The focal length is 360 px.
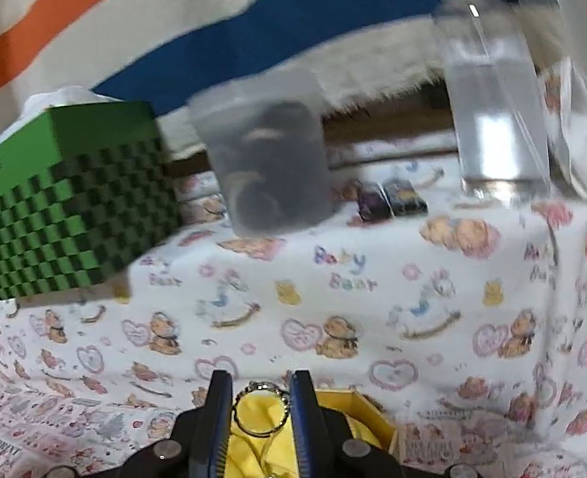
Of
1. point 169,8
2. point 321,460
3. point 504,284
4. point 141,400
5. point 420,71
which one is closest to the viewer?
point 321,460

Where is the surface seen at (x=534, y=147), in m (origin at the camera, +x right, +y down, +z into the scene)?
(0.170, -0.070, 0.204)

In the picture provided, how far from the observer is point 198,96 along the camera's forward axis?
0.724 feet

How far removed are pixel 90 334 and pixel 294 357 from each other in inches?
7.22

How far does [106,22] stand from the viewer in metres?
0.264

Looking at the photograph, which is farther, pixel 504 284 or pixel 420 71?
pixel 420 71

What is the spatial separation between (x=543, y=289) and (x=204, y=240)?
239mm

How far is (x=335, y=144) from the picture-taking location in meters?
0.311

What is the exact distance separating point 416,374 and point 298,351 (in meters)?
0.085

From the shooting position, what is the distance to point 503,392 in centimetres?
21.4

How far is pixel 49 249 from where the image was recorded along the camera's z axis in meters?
0.224

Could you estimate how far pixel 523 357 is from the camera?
8.15 inches

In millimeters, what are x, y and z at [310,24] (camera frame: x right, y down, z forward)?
(16, -167, 241)

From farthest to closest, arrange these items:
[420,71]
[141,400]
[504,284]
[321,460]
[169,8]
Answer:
1. [141,400]
2. [169,8]
3. [420,71]
4. [504,284]
5. [321,460]

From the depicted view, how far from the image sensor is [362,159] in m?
0.303

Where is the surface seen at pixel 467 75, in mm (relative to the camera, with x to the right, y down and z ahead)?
(124, -119, 214)

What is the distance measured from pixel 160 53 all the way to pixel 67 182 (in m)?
0.157

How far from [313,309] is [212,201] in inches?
6.43

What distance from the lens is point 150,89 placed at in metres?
0.297

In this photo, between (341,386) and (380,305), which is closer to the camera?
(380,305)

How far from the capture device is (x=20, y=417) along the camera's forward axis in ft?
0.923

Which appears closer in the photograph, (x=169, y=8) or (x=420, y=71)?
(x=420, y=71)

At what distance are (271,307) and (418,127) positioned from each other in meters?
0.208
